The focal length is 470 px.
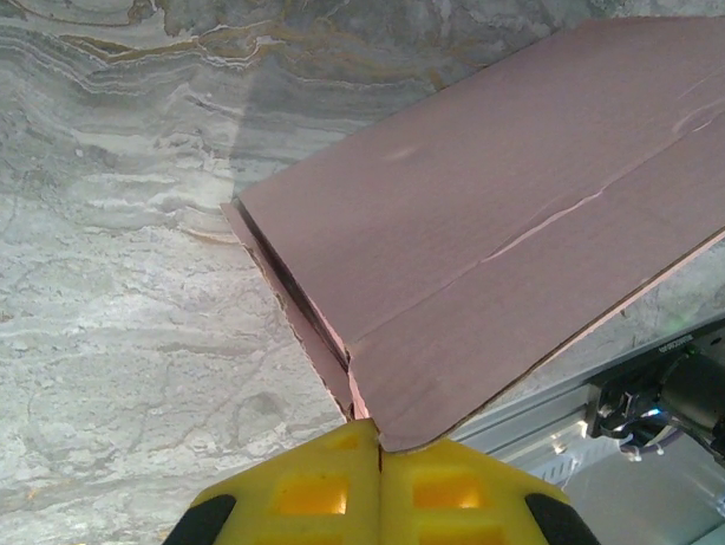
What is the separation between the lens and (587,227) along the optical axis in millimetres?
108

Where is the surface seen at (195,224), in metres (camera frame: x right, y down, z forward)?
(-0.073, -0.021, 0.204)

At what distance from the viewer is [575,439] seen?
1.378 feet

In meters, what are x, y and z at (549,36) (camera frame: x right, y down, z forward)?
(0.098, -0.123, 0.238)

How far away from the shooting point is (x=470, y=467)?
0.069 meters

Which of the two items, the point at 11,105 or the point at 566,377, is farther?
the point at 566,377

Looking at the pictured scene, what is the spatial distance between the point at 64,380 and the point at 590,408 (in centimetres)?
39.5

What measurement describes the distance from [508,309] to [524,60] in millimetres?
166

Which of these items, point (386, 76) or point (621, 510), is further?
point (621, 510)

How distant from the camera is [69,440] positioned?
21.9 centimetres

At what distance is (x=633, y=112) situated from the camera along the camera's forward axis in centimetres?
14.0

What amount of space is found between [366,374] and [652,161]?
9.5 cm

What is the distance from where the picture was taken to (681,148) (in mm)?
121

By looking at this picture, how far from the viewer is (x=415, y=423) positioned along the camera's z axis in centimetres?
8.1

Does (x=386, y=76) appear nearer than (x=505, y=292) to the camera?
No

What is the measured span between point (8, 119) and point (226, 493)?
167mm

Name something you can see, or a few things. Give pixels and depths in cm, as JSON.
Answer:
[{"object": "pink paper box", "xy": [507, 225], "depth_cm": 11.6}]

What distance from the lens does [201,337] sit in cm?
22.6
